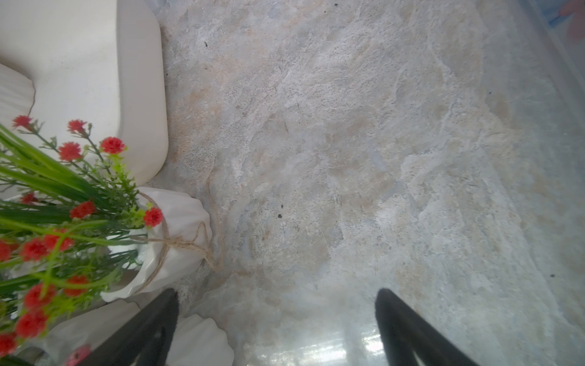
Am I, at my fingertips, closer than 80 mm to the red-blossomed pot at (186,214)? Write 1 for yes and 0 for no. 0
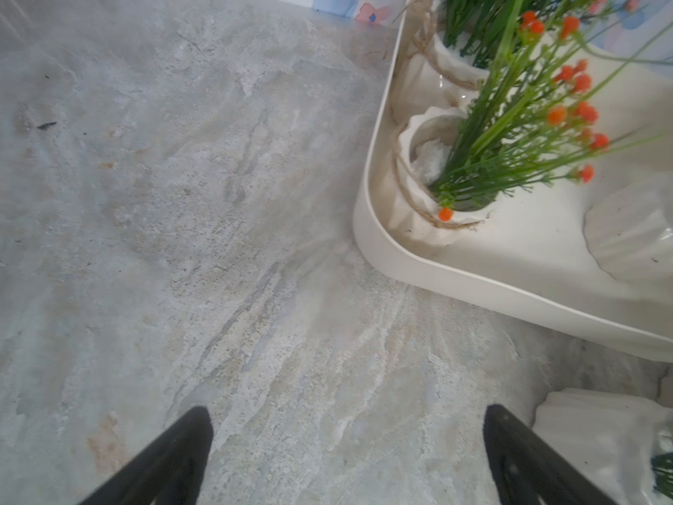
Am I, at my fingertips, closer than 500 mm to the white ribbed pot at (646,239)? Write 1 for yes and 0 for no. 1
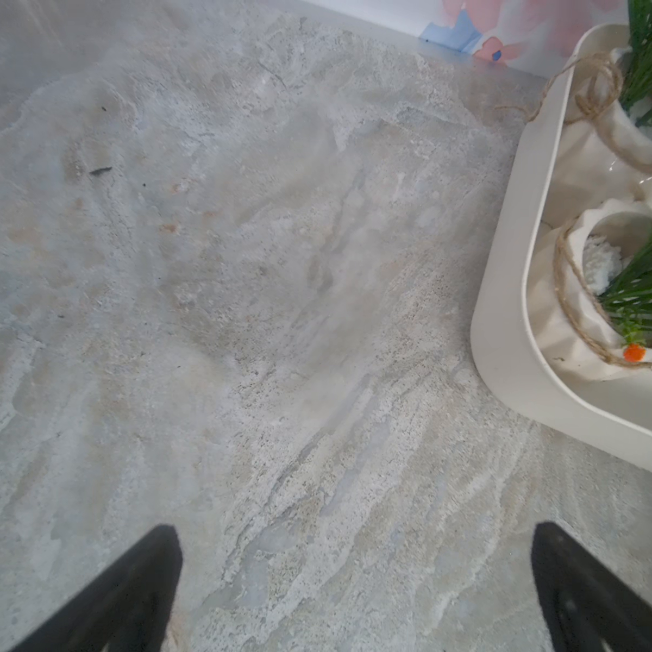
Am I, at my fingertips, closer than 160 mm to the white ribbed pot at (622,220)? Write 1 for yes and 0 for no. 0
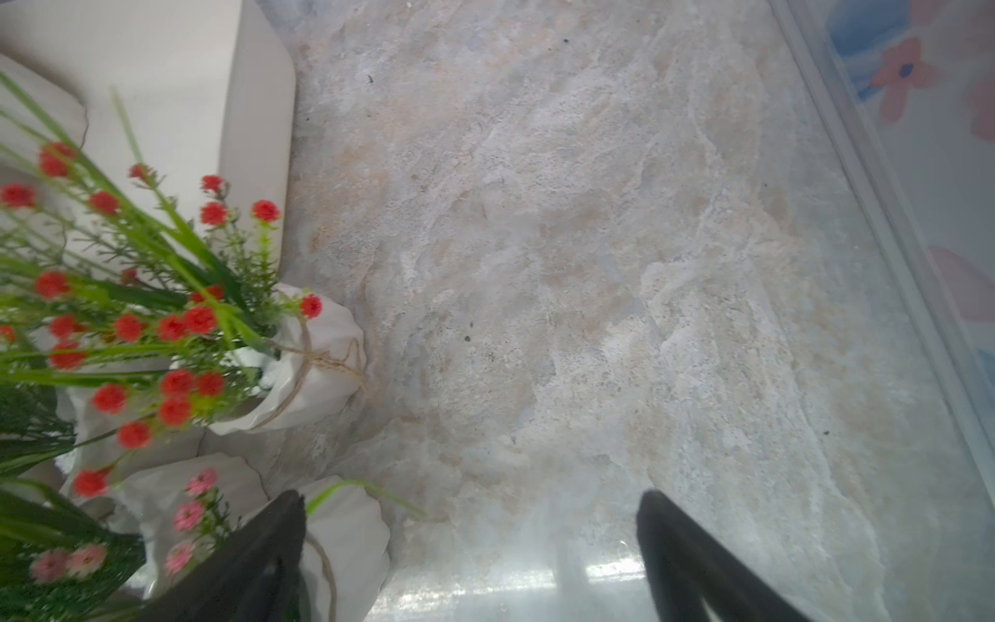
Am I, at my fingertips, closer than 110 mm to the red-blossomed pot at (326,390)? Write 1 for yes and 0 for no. 0
